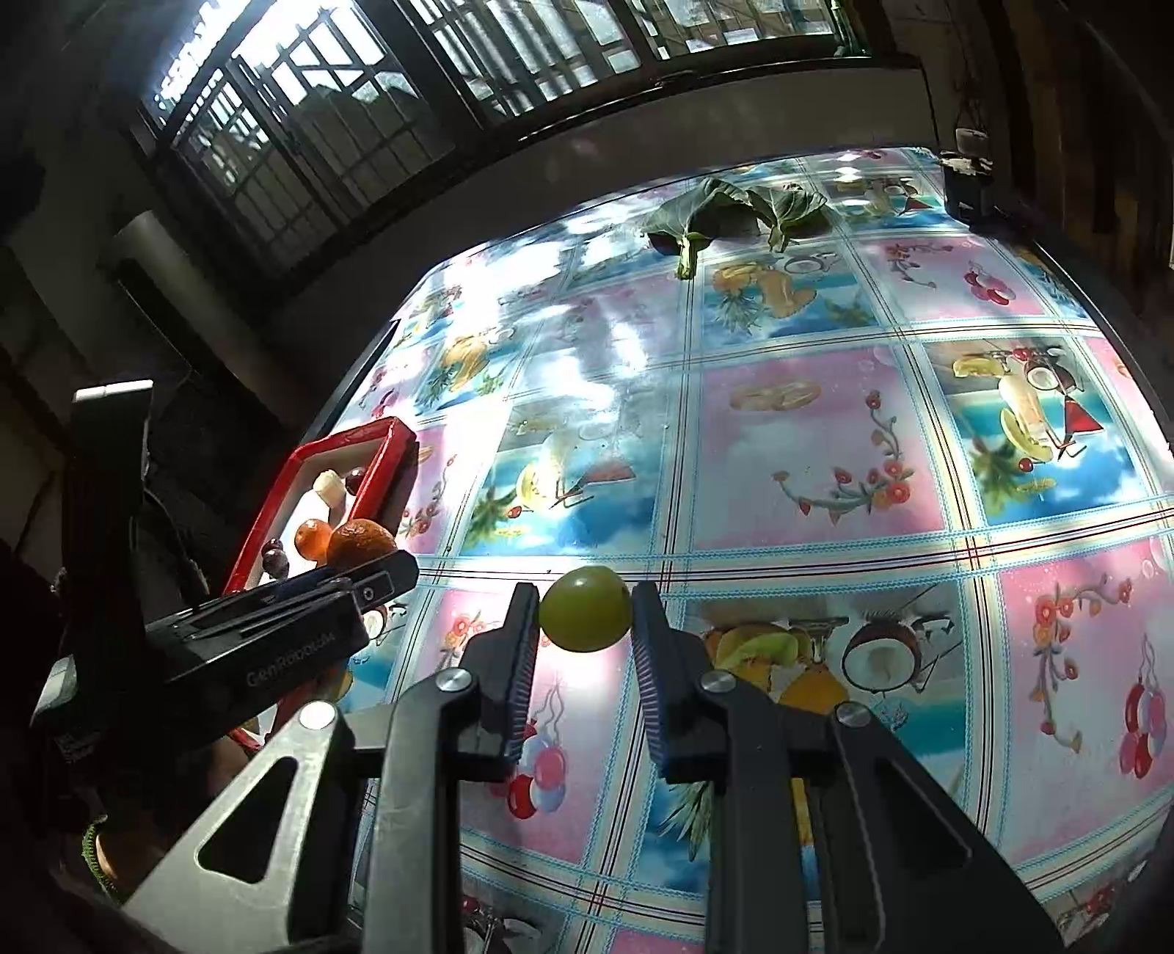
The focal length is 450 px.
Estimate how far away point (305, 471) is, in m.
0.449
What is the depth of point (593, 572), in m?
0.119
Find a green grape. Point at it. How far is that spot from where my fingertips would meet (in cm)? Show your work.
Where the fingertips would meet: at (585, 608), depth ≈ 12.9 cm
Green grape: at (585, 614), depth ≈ 11.5 cm
Forward = object depth − fingertip depth = 11.5 − 12.9 = -1.4 cm
Right of the fingertips ≈ 0.0 cm
Down from the fingertips ≈ -0.2 cm
Straight-line distance = √(forward² + right² + down²) = √((-1.4)² + 0.0² + (-0.2)²) = 1.4 cm
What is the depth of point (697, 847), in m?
0.124
